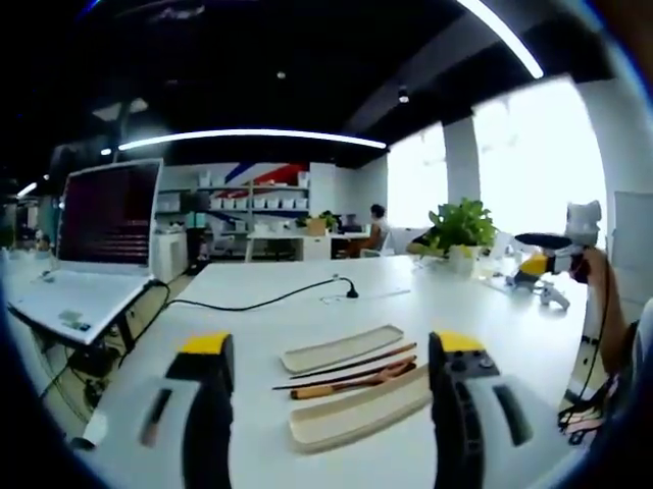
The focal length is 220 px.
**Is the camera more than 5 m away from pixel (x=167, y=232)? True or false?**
False

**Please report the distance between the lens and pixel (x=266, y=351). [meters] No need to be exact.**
0.3

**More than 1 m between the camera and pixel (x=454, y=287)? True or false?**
False

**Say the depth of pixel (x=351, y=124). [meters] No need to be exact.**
3.3

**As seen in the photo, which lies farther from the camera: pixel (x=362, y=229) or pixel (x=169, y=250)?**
pixel (x=362, y=229)

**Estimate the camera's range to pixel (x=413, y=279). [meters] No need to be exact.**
0.8

